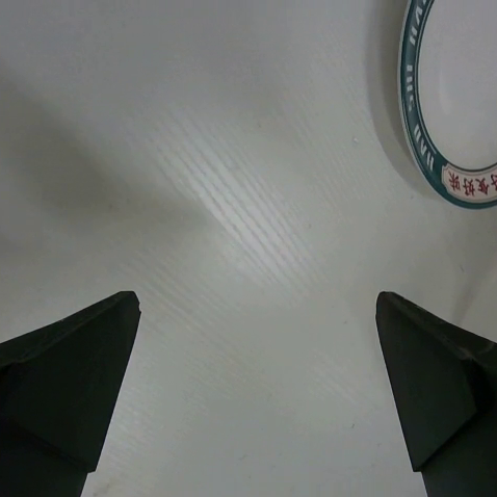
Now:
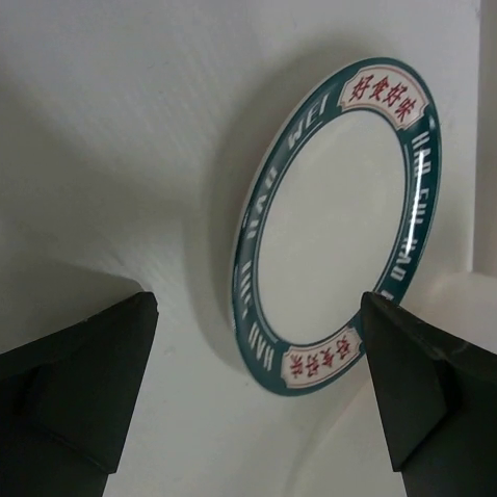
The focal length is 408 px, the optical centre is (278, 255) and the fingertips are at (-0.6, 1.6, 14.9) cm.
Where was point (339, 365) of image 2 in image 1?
[495, 194]
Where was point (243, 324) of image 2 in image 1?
[410, 116]
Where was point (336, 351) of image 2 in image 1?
[491, 183]
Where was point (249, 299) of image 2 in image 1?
[412, 100]
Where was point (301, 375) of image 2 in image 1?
[458, 191]
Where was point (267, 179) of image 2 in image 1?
out of view
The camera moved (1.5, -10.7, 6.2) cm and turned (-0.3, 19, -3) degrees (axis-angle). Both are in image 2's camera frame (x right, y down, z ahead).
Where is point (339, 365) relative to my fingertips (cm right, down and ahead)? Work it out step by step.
In image 1: (495, 194)
Lens distortion: small
Corrected for the turn = (495, 194) rotated by (0.3, -19, 3) degrees = (345, 205)
Disparity in y = 205 - 365 = -160 px
Pixels from centre = 205 - 255 = -50 px
Depth = (focal length * move down - pixels from centre * move ahead) / disparity = (408 * (-10.7) - (-50) * 6.2) / (-160) = (-4365.6 - (-310)) / (-160) = -4055.6 / (-160) = 25.3 cm
Right of the camera = (x - centre x) * depth / focal length = (339 - 278) * 25.3 / 408 = 3.8 cm
Down from the camera = (y - centre y) * depth / focal length = (365 - 255) * 25.3 / 408 = 6.8 cm
Offset = (right, down, depth) - fingertips = (3.8, 6.8, 25.3) - (-0.6, 1.6, 14.9) = (4.4, 5.2, 10.4) cm
Is that point where the fingertips would close? no
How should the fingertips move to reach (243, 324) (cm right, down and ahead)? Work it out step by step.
In image 1: (410, 116)
Lens distortion: small
Corrected for the turn = (410, 116) rotated by (0.3, -19, 3) degrees = (277, 124)
Disparity in y = 124 - 324 = -200 px
Pixels from centre = 124 - 255 = -131 px
Depth = (focal length * move down - pixels from centre * move ahead) / disparity = (408 * (-10.7) - (-131) * 6.2) / (-200) = (-4365.6 - (-812.2)) / (-200) = -3553.4 / (-200) = 17.8 cm
Right of the camera = (x - centre x) * depth / focal length = (243 - 278) * 17.8 / 408 = -1.5 cm
Down from the camera = (y - centre y) * depth / focal length = (324 - 255) * 17.8 / 408 = 3.0 cm
Offset = (right, down, depth) - fingertips = (-1.5, 3.0, 17.8) - (-0.6, 1.6, 14.9) = (-0.9, 1.4, 2.9) cm
Is that point where the fingertips would close? no
